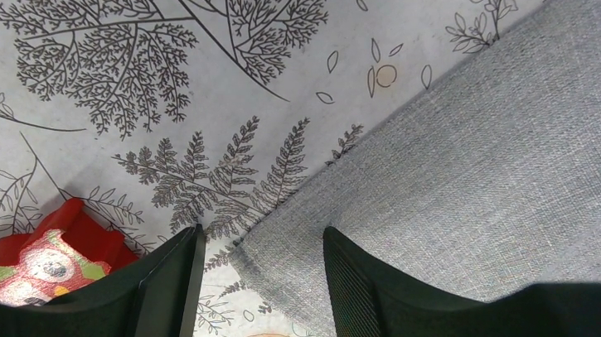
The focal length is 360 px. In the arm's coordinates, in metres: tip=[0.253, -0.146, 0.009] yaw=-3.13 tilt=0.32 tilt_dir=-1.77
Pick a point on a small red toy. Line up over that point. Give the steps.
Small red toy: pixel (36, 266)
Where the gripper would land: (260, 230)
Offset right in the picture ≈ -0.085 m
Offset up in the picture ≈ -0.002 m
Picture right, in the arm's axes = (cos(yaw), sin(yaw)) = (cos(-3.13), sin(-3.13)) = (-1.000, -0.012)
Picture up, in the arm's axes = (-sin(yaw), cos(yaw)) = (0.012, -1.000)
Move = offset right × picture right + offset up × picture up = -0.085 × (-1.000, -0.012) + (-0.002) × (0.012, -1.000) = (0.085, 0.003) m
New position = tip + move = (0.253, -0.146) + (0.085, 0.003) = (0.338, -0.143) m
Length of the move = √(0.085² + 0.003²) = 0.085 m
Lined up before the move (within 0.02 m)? 0.085 ≥ 0.02, so no
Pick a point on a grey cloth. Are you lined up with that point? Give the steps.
Grey cloth: pixel (470, 193)
Where the gripper would land: (260, 230)
Offset right in the picture ≈ 0.086 m
Offset up in the picture ≈ 0.015 m
Picture right, in the arm's axes = (cos(yaw), sin(yaw)) = (cos(-3.13), sin(-3.13)) = (-1.000, -0.012)
Picture up, in the arm's axes = (-sin(yaw), cos(yaw)) = (0.012, -1.000)
Move = offset right × picture right + offset up × picture up = 0.086 × (-1.000, -0.012) + 0.015 × (0.012, -1.000) = (-0.086, -0.016) m
New position = tip + move = (0.253, -0.146) + (-0.086, -0.016) = (0.167, -0.162) m
Length of the move = √((-0.086)² + (-0.016)²) = 0.087 m
Lined up (within 0.02 m)? 0.087 ≥ 0.02, so no
